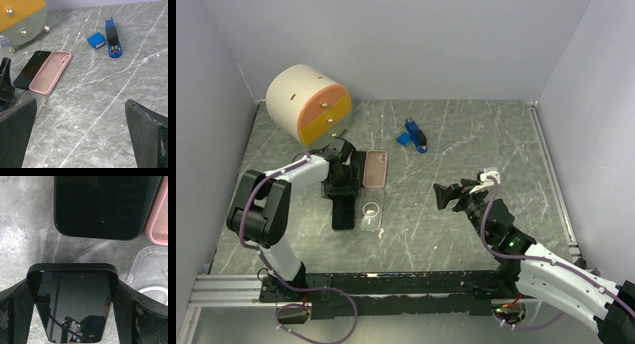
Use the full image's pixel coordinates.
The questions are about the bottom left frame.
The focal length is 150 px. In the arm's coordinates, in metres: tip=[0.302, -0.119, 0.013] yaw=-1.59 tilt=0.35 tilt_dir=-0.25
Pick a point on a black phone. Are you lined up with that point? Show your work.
Black phone: pixel (72, 302)
Where the gripper would land: (75, 278)
Error right in the image ≈ -0.003 m
Error up in the image ≈ -0.009 m
Image right, in the arm's axes = (cos(yaw), sin(yaw)) = (cos(-1.59), sin(-1.59)) = (-0.019, -1.000)
Image up, in the arm's axes = (-sin(yaw), cos(yaw)) = (1.000, -0.019)
Move = error right × image right + error up × image up = -0.003 × (-0.019, -1.000) + (-0.009) × (1.000, -0.019) = (-0.009, 0.003) m
Goal = tip + move = (0.302, -0.119) + (-0.009, 0.003) = (0.293, -0.116) m
Length of the move = √((-0.009)² + 0.003²) = 0.009 m
Lined up (within 0.02 m)? 0.009 < 0.02, so yes
